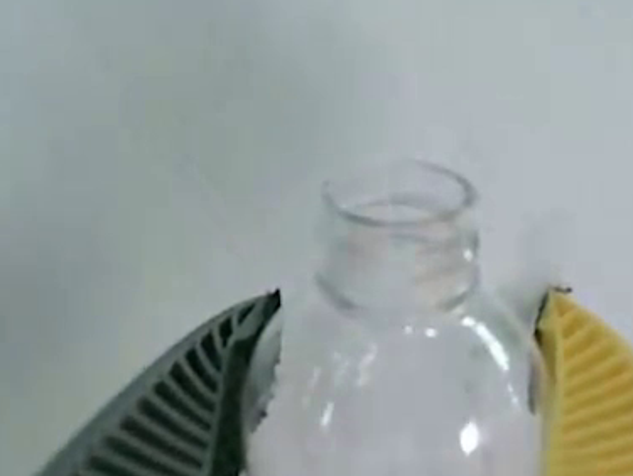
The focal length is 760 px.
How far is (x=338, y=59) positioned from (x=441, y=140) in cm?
4.8

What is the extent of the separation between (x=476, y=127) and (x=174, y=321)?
0.121 m

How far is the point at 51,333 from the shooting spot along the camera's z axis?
0.779 feet

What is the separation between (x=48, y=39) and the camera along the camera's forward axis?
26.9cm

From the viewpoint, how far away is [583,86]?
269mm

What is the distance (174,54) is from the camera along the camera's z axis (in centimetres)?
26.9

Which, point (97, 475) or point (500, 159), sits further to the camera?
point (500, 159)

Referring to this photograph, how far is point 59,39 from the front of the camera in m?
0.270

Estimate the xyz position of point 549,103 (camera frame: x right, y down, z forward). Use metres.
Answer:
(0.083, -0.048, 0.266)

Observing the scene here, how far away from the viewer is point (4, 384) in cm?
23.2

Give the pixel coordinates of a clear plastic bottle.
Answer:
[395, 453]

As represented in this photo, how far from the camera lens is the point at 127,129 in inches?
10.21

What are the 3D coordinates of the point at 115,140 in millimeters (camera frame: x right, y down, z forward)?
(-67, -33, 258)

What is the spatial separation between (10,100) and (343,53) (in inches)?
4.50

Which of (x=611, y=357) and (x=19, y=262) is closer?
(x=611, y=357)

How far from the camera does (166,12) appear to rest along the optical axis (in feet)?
0.900

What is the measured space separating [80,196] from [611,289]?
175 mm
